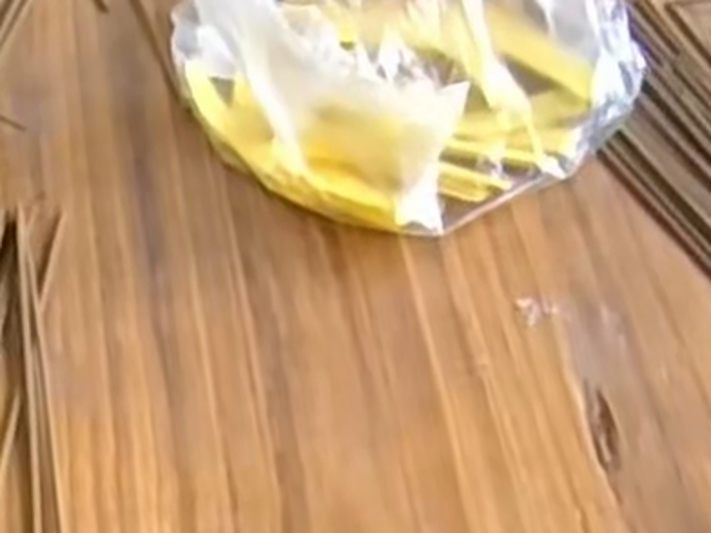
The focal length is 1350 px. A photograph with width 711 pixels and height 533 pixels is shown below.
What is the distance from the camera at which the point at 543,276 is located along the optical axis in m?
0.616

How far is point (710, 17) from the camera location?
744 mm

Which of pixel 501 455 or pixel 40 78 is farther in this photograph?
pixel 40 78

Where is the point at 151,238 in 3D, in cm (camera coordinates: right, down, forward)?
(-9.4, -1.3, 62.0)

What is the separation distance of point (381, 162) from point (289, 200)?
54mm

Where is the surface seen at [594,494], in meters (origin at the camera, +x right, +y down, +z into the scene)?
(0.094, 0.089, 0.537)

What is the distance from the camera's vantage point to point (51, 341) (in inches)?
22.51

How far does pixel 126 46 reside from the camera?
713 millimetres

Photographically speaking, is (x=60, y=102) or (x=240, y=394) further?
(x=60, y=102)

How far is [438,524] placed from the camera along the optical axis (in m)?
0.524

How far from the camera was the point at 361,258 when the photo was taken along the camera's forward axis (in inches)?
24.30

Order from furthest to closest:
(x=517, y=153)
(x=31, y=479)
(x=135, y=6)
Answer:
(x=135, y=6), (x=517, y=153), (x=31, y=479)

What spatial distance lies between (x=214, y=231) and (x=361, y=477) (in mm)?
149

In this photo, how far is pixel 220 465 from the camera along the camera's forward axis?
538 millimetres

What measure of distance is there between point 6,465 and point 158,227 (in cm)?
14.1

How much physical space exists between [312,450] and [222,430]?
0.123 ft

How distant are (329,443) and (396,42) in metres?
0.209

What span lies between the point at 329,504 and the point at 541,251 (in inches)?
6.65

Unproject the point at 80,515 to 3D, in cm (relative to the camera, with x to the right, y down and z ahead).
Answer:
(-10.4, 9.4, 51.9)

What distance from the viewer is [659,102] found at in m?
0.687

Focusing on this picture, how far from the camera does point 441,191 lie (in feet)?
2.064

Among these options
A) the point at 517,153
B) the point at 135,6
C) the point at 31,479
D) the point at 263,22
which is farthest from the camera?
the point at 135,6

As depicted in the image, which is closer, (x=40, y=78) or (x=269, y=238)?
(x=269, y=238)
